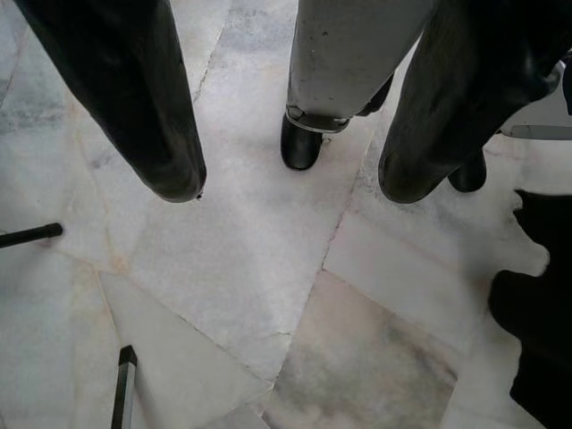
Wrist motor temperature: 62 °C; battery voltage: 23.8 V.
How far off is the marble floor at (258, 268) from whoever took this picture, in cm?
61.5 centimetres

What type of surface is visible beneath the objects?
A marble-like tiled floor.

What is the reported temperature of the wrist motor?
The reported wrist motor temperature is 62 °C.

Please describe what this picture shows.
The picture shows a downward view of a pale, veined stone floor, with two dark gripper-like fingers at the top, grey and black legs with rounded black feet behind them, and dark objects at the left and right edges.

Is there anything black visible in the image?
Yes, there is.

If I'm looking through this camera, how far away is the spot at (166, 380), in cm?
60.7 centimetres

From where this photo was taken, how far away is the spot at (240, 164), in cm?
61.6 centimetres

